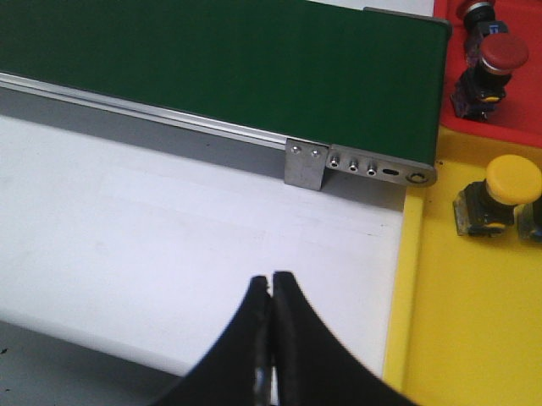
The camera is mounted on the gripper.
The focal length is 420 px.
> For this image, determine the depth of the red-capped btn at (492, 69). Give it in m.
Looks like 0.35 metres.
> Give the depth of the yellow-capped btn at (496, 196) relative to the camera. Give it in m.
It's about 0.29 metres away.
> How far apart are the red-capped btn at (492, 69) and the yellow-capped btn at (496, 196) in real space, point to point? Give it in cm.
That's roughly 12 centimetres.
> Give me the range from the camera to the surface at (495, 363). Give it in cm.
Depth: 30 centimetres.
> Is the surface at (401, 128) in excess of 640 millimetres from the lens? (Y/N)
N
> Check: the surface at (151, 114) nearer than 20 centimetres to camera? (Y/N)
N
